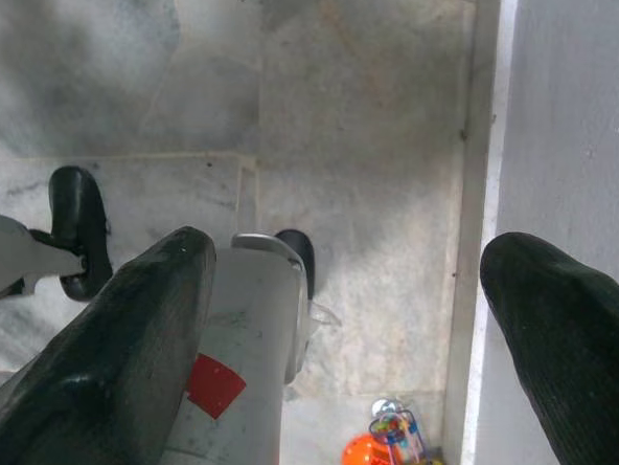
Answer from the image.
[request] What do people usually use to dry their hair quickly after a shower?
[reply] A hair dryer
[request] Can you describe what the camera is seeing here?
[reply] The camera looks down at a pale, marbled tile floor between two dark gripper fingers. A light-coloured piece with a red patch runs up from the bottom, and black footwear shows at the left. Some brightly coloured items, including something orange, lie near the bottom, and a plain grey surface runs down the right side.
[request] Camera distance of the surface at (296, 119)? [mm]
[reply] 604 mm
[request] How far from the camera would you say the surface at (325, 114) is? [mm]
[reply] 601 mm
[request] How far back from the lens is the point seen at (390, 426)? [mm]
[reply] 651 mm
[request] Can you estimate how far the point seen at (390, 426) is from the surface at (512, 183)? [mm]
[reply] 402 mm
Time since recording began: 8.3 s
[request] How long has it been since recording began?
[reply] 8.3 s
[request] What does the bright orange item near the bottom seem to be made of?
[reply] Probably plastic
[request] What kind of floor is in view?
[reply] Pale, marbled stone-like tiles
